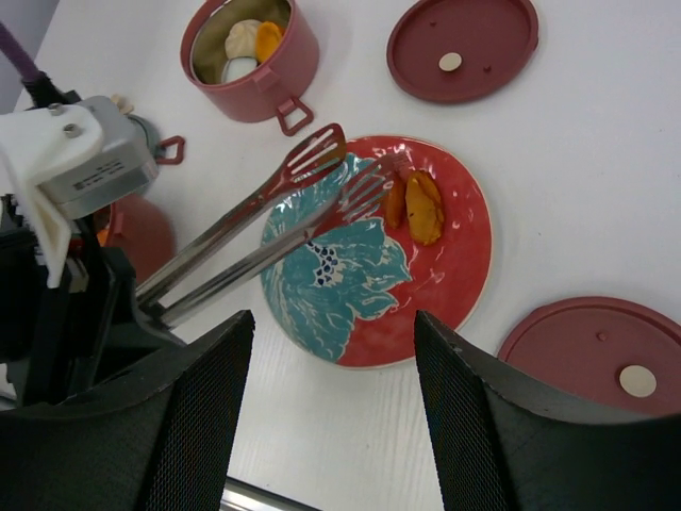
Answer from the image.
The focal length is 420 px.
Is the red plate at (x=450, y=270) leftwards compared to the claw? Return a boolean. False
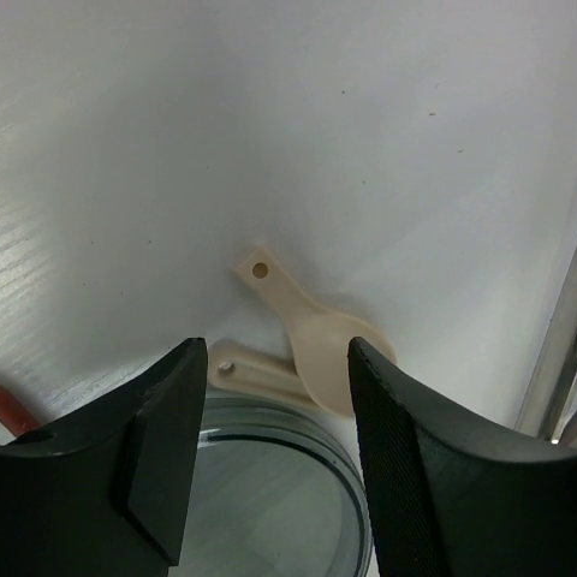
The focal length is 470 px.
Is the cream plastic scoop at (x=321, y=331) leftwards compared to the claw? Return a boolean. False
